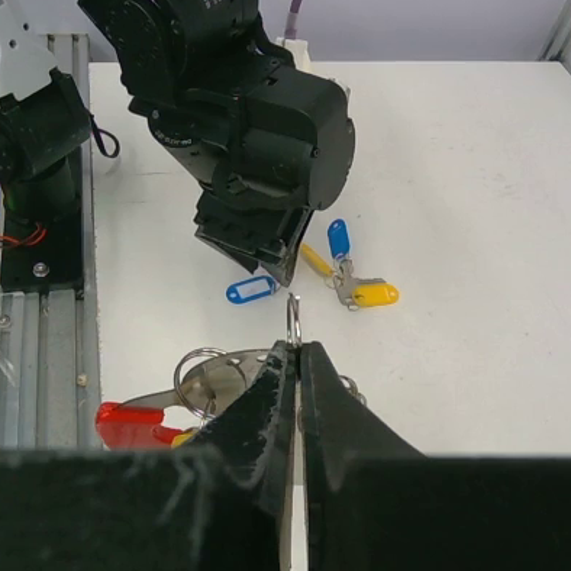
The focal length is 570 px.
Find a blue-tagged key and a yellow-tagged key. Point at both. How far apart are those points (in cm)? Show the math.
Blue-tagged key: at (339, 245), depth: about 56.7 cm
Yellow-tagged key: at (381, 293), depth: about 54.4 cm
Gap in the image plane: about 6.2 cm
Depth gap = 56.7 - 54.4 = 2.3 cm
Distance = sqrt(gap in the image plane^2 + depth gap^2) = sqrt(6.2^2 + 2.3^2) = 6.6 cm
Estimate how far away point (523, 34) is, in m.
0.894
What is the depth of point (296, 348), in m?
0.140
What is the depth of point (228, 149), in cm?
31.3
